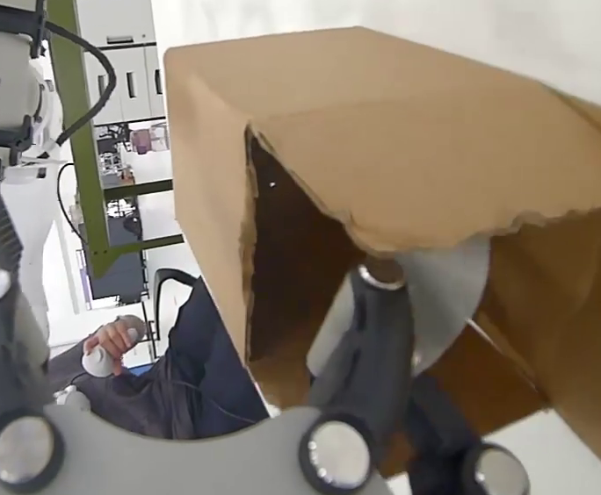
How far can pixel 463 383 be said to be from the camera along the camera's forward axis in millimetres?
140

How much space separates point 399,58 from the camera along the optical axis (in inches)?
4.82

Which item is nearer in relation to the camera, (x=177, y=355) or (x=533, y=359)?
(x=533, y=359)

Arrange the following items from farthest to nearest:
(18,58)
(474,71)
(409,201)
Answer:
(18,58) > (474,71) > (409,201)

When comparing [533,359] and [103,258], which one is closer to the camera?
[533,359]

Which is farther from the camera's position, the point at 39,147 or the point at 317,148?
the point at 39,147

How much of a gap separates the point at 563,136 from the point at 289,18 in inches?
6.34

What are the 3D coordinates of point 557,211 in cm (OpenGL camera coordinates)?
(4.2, 0.6, -7.7)

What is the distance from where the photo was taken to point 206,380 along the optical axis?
2.621ft

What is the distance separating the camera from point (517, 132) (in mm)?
92

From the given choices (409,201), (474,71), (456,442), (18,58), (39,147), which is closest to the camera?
(409,201)

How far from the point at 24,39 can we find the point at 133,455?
0.747 ft

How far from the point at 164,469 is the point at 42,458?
0.052ft

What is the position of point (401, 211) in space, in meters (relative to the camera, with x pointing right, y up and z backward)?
(0.015, 0.006, -0.071)

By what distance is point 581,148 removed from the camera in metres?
0.094

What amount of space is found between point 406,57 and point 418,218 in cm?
7.6

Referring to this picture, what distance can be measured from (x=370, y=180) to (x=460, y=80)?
0.055 metres

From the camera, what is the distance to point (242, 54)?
0.118 m

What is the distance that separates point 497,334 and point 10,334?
13.7cm

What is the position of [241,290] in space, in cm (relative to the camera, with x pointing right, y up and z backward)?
(-1.6, -1.1, -11.3)

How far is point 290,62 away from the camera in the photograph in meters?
0.113

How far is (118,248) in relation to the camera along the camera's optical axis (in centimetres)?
94.7

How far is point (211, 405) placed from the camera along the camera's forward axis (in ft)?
2.627
